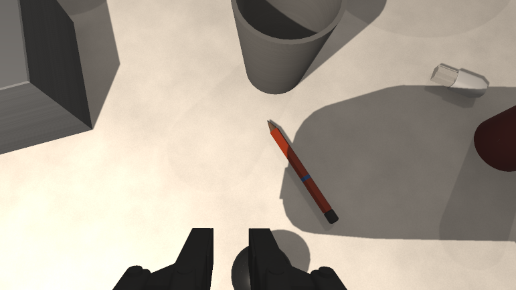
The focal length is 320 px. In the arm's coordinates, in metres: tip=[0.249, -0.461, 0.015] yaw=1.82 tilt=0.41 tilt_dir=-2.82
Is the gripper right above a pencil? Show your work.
Pencil: at (303, 174)
Spot straight below the gripper: (235, 244)
Gap right in the picture: about 0.050 m
Gap up in the picture: about 0.050 m
Picture right, in the arm's axes = (cos(yaw), sin(yaw)) = (cos(1.82), sin(1.82)) = (-0.247, 0.969)
Picture up, in the arm's axes = (-sin(yaw), cos(yaw)) = (-0.969, -0.247)
Move = gap right * picture right + gap up * picture up = 0.050 * (-0.247, 0.969) + 0.050 * (-0.969, -0.247) = (-0.061, 0.036) m
Target = tip + move = (0.249, -0.461) + (-0.061, 0.036) = (0.188, -0.425) m
Distance to move = sqrt((-0.061)^2 + 0.036^2) = 0.071 m
Lined up (within 0.02 m)? 0.071 >= 0.02, so no
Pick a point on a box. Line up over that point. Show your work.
Box: at (15, 74)
Spot straight below the gripper: (235, 244)
Gap right in the picture: about -0.123 m
Gap up in the picture: about 0.092 m
Picture right, in the arm's axes = (cos(yaw), sin(yaw)) = (cos(1.82), sin(1.82)) = (-0.247, 0.969)
Picture up, in the arm's axes = (-sin(yaw), cos(yaw)) = (-0.969, -0.247)
Move = gap right * picture right + gap up * picture up = -0.123 * (-0.247, 0.969) + 0.092 * (-0.969, -0.247) = (-0.059, -0.142) m
Target = tip + move = (0.249, -0.461) + (-0.059, -0.142) = (0.190, -0.603) m
Distance to move = sqrt((-0.059)^2 + (-0.142)^2) = 0.154 m
Already lined up (within 0.02 m)? 0.154 >= 0.02, so no
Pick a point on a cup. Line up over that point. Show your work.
Cup: at (283, 21)
Spot straight below the gripper: (235, 244)
Gap right in the picture: about 0.036 m
Gap up in the picture: about 0.166 m
Picture right, in the arm's axes = (cos(yaw), sin(yaw)) = (cos(1.82), sin(1.82)) = (-0.247, 0.969)
Picture up, in the arm's axes = (-sin(yaw), cos(yaw)) = (-0.969, -0.247)
Move = gap right * picture right + gap up * picture up = 0.036 * (-0.247, 0.969) + 0.166 * (-0.969, -0.247) = (-0.170, -0.006) m
Target = tip + move = (0.249, -0.461) + (-0.170, -0.006) = (0.079, -0.467) m
Distance to move = sqrt((-0.170)^2 + (-0.006)^2) = 0.170 m
Already lined up (within 0.02 m)? 0.170 >= 0.02, so no
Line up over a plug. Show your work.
Plug: at (459, 81)
Spot straight below the gripper: (235, 244)
Gap right in the picture: about 0.173 m
Gap up in the picture: about 0.123 m
Picture right, in the arm's axes = (cos(yaw), sin(yaw)) = (cos(1.82), sin(1.82)) = (-0.247, 0.969)
Picture up, in the arm's axes = (-sin(yaw), cos(yaw)) = (-0.969, -0.247)
Move = gap right * picture right + gap up * picture up = 0.173 * (-0.247, 0.969) + 0.123 * (-0.969, -0.247) = (-0.162, 0.137) m
Target = tip + move = (0.249, -0.461) + (-0.162, 0.137) = (0.087, -0.324) m
Distance to move = sqrt((-0.162)^2 + 0.137^2) = 0.212 m
Already lined up (within 0.02 m)? 0.212 >= 0.02, so no
